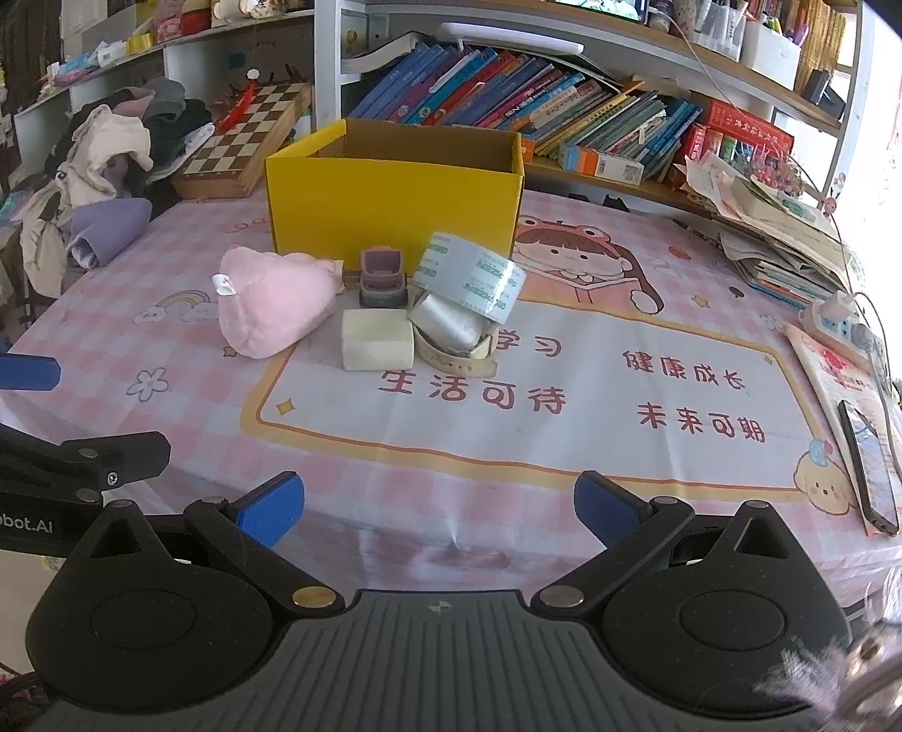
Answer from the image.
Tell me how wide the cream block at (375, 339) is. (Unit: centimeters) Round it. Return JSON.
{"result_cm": 5}

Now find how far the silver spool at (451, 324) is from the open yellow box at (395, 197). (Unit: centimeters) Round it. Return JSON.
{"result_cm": 14}

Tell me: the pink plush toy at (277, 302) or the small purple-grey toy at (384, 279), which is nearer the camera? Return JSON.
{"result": "pink plush toy"}

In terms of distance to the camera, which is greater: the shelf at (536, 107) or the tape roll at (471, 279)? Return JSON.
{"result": "shelf"}

